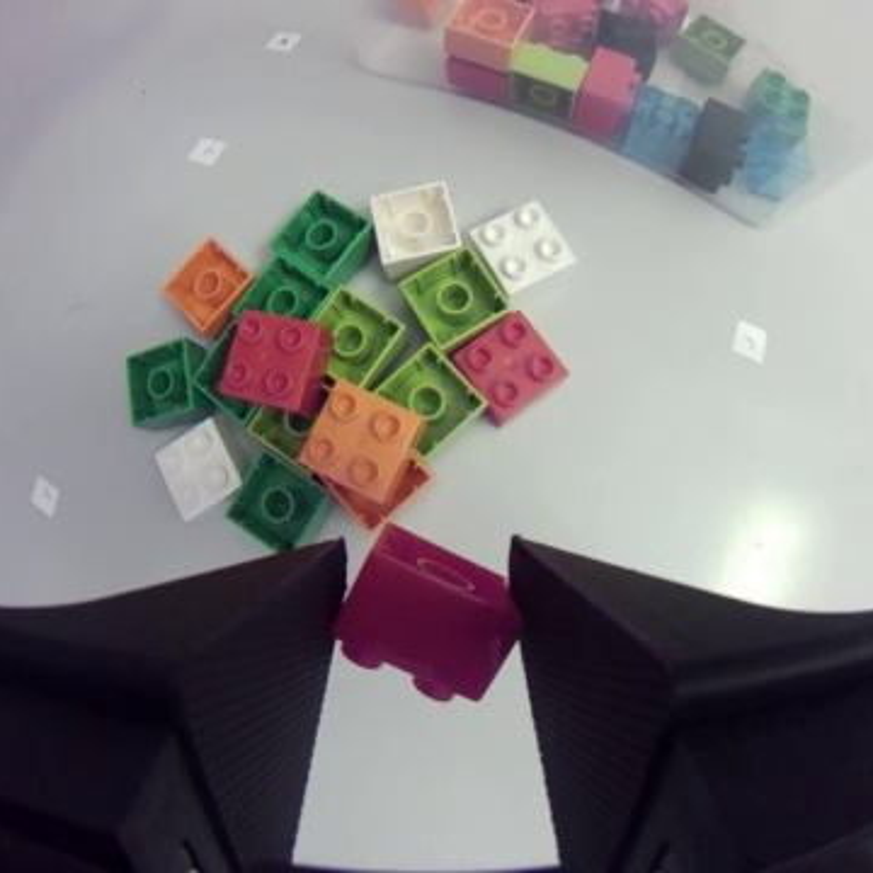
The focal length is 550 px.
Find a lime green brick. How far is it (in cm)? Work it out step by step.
Pixel: (425, 386)
Endpoints: (401, 367), (455, 430)
Size in the image = √((455 - 401)² + (430 - 367)²) = 83 px
Actual size ≈ 3.0 cm
Depth = focal length × actual size / size in the image = 550 × 3.0 / 83 = 19.9 cm
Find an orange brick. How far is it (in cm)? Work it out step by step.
Pixel: (367, 432)
Endpoints: (341, 484), (384, 399)
Size in the image = √((384 - 341)² + (484 - 399)²) = 95 px
Actual size ≈ 3.1 cm
Depth = focal length × actual size / size in the image = 550 × 3.1 / 95 = 17.9 cm
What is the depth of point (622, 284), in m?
0.222
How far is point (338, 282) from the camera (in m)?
0.216
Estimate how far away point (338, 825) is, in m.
0.195
